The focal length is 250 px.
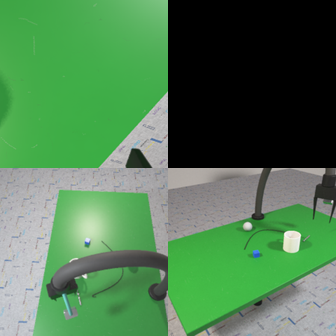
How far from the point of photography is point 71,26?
0.209 metres

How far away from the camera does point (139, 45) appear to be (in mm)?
233

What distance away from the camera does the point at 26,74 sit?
0.731ft

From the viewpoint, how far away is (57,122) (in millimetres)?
261

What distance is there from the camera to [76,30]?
21.2cm

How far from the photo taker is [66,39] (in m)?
0.213

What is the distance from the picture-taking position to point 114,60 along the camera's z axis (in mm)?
235

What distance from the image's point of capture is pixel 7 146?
266 mm
